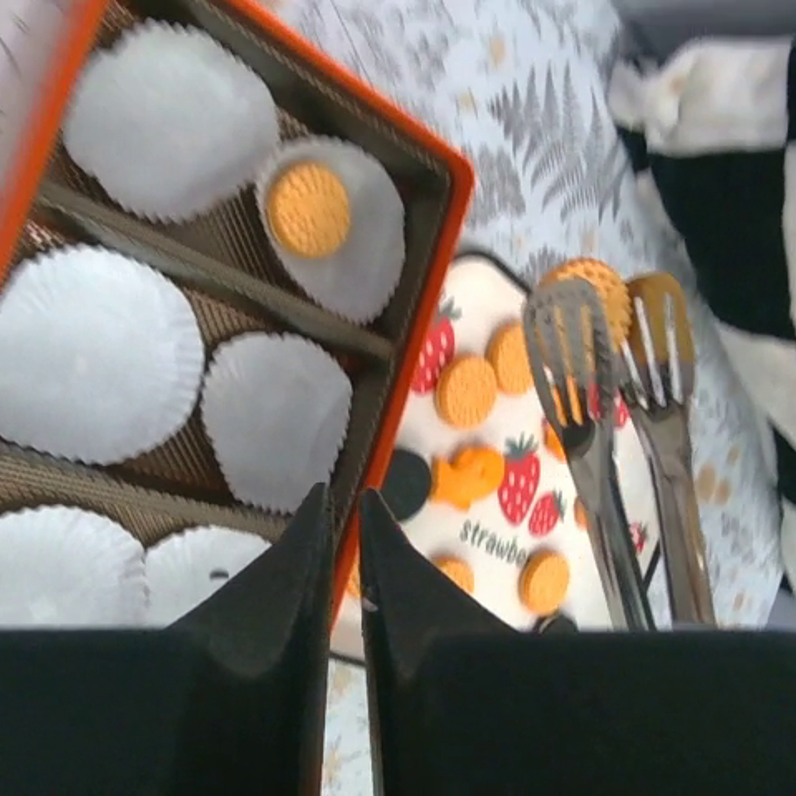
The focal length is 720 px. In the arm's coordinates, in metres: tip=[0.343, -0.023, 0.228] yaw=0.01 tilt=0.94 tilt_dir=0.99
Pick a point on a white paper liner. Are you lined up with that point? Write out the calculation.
White paper liner: at (87, 352)
Where the gripper would land if lowered straight down: (65, 397)
Offset right in the image: about 0.011 m
Offset up in the image: about 0.020 m
Image right, in the arm's axes = (cos(yaw), sin(yaw)) = (cos(0.01), sin(0.01)) = (1.000, 0.010)
Image up, in the arm's axes = (-sin(yaw), cos(yaw)) = (-0.010, 1.000)
Move = offset right * image right + offset up * image up = 0.011 * (1.000, 0.010) + 0.020 * (-0.010, 1.000) = (0.011, 0.020) m
Goal = tip + move = (0.343, -0.023) + (0.011, 0.020) = (0.354, -0.003) m
Length of the move = sqrt(0.011^2 + 0.020^2) = 0.023 m
Lined up (within 0.02 m)? 0.023 >= 0.02, so no
